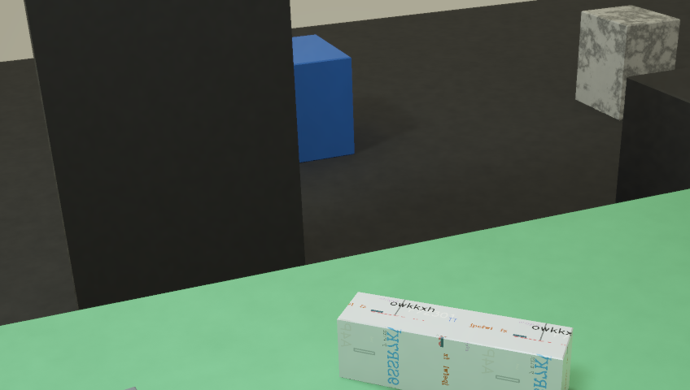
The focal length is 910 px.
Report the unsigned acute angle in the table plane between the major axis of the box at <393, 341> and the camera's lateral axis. 22 deg.
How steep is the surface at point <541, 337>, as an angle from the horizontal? 0 deg.
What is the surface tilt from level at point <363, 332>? 90 deg.
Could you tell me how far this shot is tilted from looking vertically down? 67 deg.
